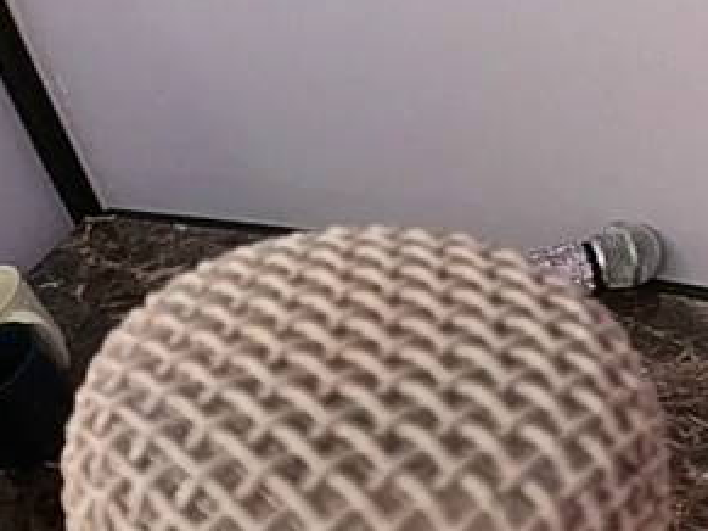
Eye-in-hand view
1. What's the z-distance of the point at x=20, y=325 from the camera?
Roughly 0.618 m from the viewpoint.
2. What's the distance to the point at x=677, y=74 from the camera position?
Maybe 0.519 m.
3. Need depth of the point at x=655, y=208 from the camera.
About 0.589 m.
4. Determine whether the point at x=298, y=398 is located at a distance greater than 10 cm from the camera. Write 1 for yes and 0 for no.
0
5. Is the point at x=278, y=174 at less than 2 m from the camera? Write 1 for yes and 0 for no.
1
